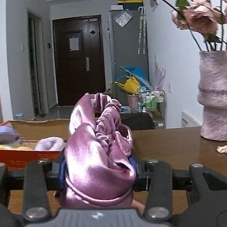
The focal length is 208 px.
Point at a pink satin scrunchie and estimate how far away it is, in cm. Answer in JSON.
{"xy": [98, 153], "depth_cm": 10.7}
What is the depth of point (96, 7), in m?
4.594
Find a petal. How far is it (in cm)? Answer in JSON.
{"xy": [224, 149], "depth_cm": 42.3}
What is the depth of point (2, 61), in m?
2.705
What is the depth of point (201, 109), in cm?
113.6
